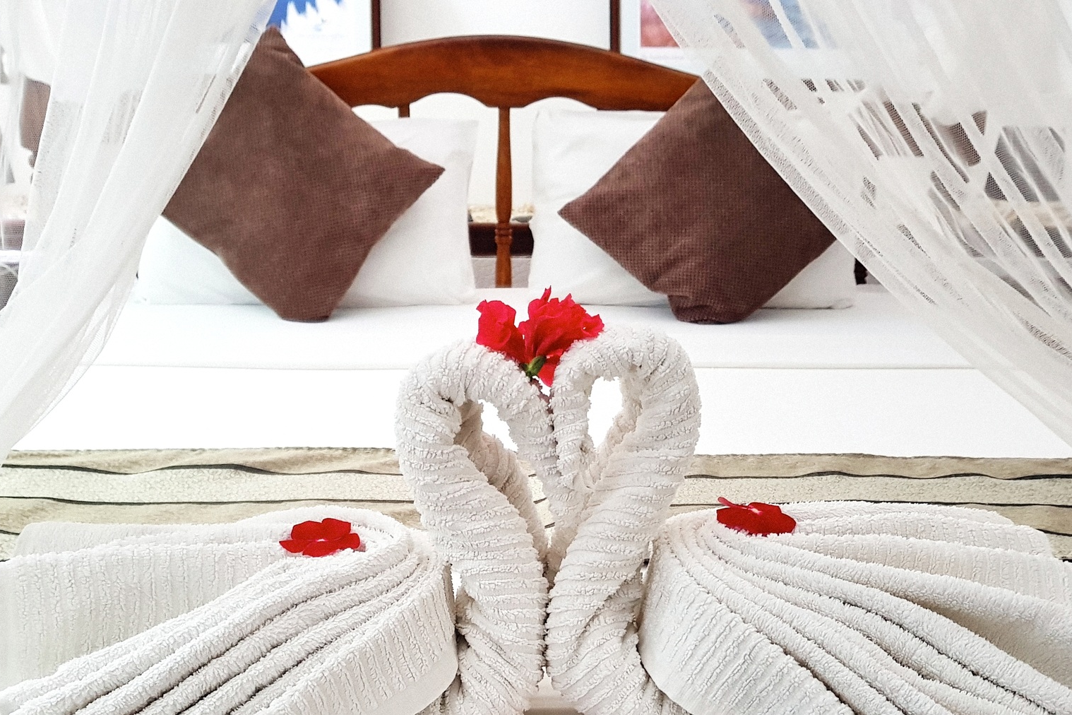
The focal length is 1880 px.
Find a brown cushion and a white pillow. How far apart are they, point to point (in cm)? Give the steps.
Brown cushion: at (294, 185), depth ≈ 335.9 cm
White pillow: at (388, 264), depth ≈ 346.4 cm
Gap across the image ≈ 20.5 cm
Depth gap = 346.4 − 335.9 = 10.5 cm
Distance = √(gap across the image² + depth gap²) = √(20.5² + 10.5²) = 23.0 cm
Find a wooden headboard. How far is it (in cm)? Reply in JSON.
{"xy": [503, 89], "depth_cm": 376.4}
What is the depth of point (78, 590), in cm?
196.1
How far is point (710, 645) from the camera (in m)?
1.924
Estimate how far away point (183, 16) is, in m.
1.972
